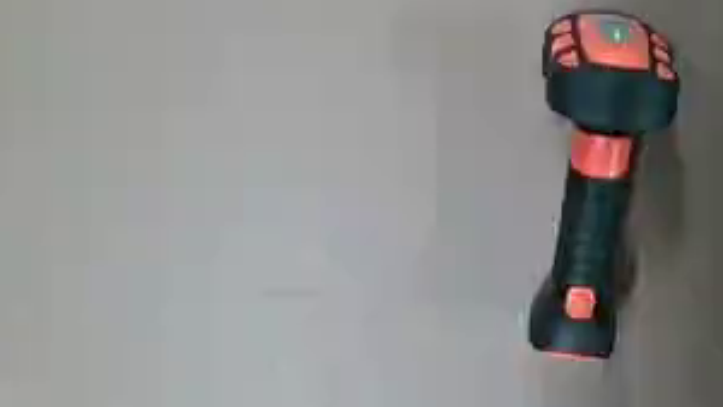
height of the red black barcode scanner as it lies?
89 mm
